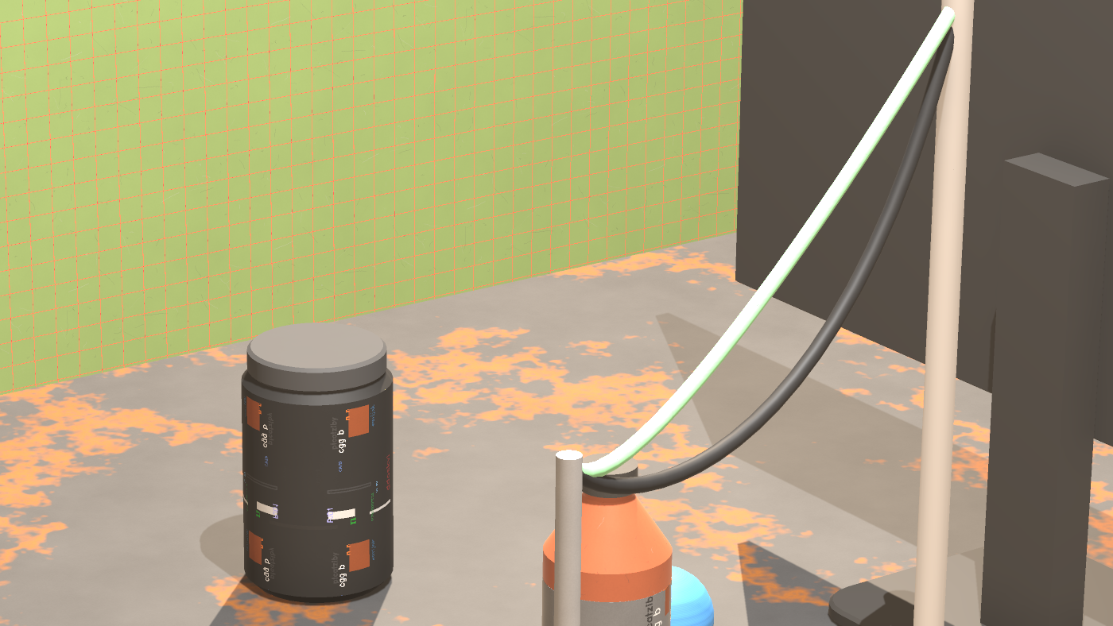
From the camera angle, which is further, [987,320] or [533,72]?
[533,72]

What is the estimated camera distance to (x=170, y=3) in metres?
2.668

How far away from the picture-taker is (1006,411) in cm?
217.8

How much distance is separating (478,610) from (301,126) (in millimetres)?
592

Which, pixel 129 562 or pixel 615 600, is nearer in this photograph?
pixel 615 600

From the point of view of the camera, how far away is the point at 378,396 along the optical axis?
7.356 feet

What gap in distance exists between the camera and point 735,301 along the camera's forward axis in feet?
9.062

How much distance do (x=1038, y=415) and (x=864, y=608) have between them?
16.8 cm

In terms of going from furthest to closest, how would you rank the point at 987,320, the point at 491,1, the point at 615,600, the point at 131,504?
the point at 491,1
the point at 131,504
the point at 987,320
the point at 615,600

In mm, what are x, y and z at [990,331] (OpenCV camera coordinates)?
(240, 10, 2217)

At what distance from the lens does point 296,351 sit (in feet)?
7.373

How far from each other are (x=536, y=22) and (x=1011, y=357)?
76.9cm

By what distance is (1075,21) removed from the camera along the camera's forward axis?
6.933 feet

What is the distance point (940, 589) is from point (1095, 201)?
220mm

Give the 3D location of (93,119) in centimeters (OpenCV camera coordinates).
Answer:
(-30.7, -12.8, 265.9)

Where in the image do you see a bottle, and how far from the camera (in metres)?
[616, 561], 2.044 metres

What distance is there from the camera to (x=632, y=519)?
205.3 centimetres

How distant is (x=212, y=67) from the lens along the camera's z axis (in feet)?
8.865
